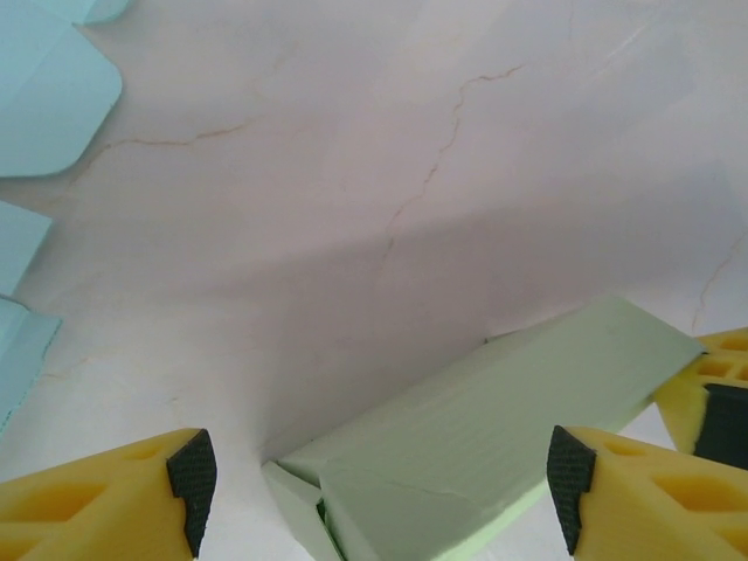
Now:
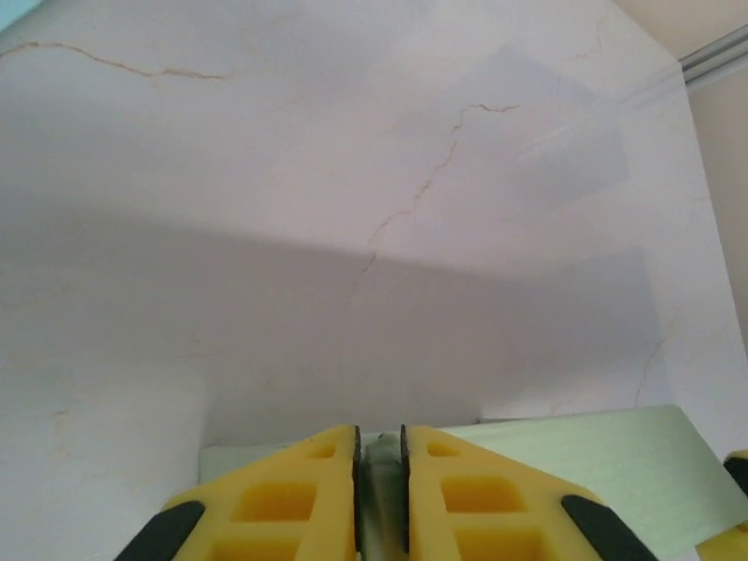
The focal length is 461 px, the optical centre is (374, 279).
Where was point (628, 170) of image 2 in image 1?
[668, 91]
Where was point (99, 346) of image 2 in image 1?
[190, 350]
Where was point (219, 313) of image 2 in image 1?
[269, 313]
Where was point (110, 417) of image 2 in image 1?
[206, 398]
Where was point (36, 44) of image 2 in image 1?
[109, 146]
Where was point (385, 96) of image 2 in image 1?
[383, 98]
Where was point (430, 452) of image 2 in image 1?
on the gripper
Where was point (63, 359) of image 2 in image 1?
[168, 362]
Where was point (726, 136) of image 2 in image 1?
out of view
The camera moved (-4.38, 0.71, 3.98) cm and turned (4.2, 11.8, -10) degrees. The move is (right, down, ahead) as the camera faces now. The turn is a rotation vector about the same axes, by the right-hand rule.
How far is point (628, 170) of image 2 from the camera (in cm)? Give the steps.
Same point in image 1: (668, 91)
Lens distortion: small
Without the rotation = (668, 91) rotated by (-4.2, -11.8, 10) degrees = (565, 185)
Shift in x = 565 - 628 = -63 px
Pixels from centre = 565 - 374 = 191 px
Depth = (focal length * move right - pixels from centre * move ahead) / shift = (461 * (-4.38) - 191 * 3.98) / (-63) = (-2019.18 - 760.18) / (-63) = -2779.36 / (-63) = 44.1 cm
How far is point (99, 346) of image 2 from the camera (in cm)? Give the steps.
Same point in image 1: (190, 350)
Lens distortion: small
Without the rotation = (190, 350) rotated by (-4.2, -11.8, 10) degrees = (51, 349)
Shift in x = 51 - 99 = -48 px
Pixels from centre = 51 - 374 = -323 px
Depth = (focal length * move right - pixels from centre * move ahead) / shift = (461 * (-4.38) - (-323) * 3.98) / (-48) = (-2019.18 - (-1285.54)) / (-48) = -733.64 / (-48) = 15.3 cm
